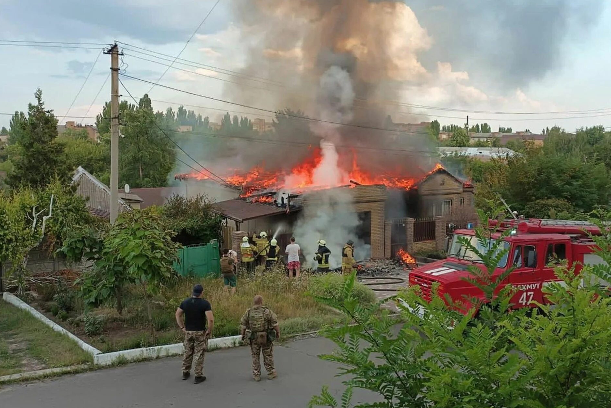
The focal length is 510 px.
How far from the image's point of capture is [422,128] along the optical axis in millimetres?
29959

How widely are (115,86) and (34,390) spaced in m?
8.98

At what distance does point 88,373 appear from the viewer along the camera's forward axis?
26.1 ft

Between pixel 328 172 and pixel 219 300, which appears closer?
pixel 219 300

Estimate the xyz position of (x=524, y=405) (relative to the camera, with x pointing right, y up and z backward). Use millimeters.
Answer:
(1008, -926, -2355)

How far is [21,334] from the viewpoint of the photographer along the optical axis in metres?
10.2

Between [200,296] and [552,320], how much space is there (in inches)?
236

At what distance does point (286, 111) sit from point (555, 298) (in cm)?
2290

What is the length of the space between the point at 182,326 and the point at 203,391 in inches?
41.8

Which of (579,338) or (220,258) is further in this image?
(220,258)

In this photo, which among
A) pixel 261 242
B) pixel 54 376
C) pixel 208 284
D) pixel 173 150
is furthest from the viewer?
pixel 173 150

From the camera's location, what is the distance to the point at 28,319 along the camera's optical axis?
11322 mm

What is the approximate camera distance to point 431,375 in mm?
2345

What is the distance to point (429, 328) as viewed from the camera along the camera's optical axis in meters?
2.63

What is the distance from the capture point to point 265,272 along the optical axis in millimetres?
13891

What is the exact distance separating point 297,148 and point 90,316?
50.4 ft

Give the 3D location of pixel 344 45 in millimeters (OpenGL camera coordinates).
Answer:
(2006, 8017, -25840)

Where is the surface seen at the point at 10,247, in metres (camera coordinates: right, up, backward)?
(-7.40, -1.09, -12.92)

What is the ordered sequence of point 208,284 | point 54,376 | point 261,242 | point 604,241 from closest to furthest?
1. point 604,241
2. point 54,376
3. point 208,284
4. point 261,242

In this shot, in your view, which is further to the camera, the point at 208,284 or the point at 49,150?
the point at 49,150

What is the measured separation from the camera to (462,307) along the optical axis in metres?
3.25

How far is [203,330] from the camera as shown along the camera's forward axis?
7724 millimetres

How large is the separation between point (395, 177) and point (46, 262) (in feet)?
47.2
